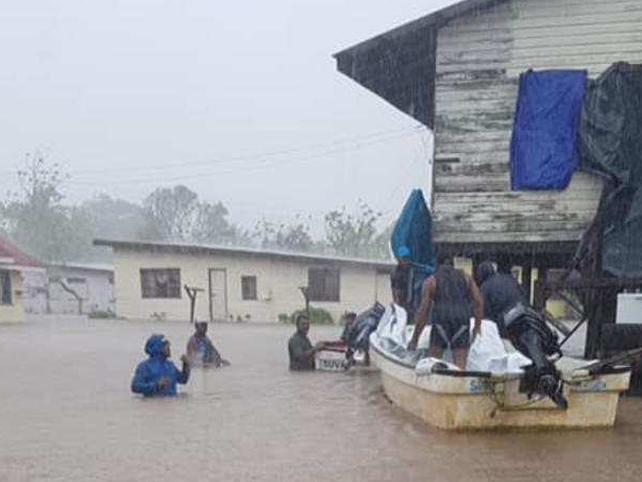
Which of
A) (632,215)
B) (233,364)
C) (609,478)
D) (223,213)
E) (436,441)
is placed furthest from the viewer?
(223,213)

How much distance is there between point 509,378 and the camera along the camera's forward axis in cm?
672

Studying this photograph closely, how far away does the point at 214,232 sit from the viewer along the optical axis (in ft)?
254

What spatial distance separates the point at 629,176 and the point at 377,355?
3781mm

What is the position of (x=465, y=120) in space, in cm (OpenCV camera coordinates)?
(190, -159, 1023)

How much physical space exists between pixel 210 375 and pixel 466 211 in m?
5.26

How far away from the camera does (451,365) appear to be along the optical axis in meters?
7.35

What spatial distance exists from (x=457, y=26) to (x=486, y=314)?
4.05 metres

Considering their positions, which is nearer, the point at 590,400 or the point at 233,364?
the point at 590,400

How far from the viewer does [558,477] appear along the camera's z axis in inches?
212

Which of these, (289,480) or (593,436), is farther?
(593,436)

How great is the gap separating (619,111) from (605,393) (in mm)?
4091

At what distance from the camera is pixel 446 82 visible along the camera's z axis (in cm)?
1031

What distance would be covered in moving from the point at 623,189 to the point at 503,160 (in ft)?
5.05

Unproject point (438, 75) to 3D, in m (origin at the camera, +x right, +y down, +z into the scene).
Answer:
(1.57, -2.22, 10.37)

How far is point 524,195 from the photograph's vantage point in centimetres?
998

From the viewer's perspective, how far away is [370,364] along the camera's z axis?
43.7ft

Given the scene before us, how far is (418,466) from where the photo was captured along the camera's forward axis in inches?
230

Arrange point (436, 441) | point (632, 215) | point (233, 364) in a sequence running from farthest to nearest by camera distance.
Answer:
point (233, 364)
point (632, 215)
point (436, 441)

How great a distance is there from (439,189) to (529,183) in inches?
46.2

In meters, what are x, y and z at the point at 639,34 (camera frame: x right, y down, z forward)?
(3.95, -2.56, 9.54)

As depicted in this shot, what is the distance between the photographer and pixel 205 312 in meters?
31.8

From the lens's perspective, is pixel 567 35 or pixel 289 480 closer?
pixel 289 480
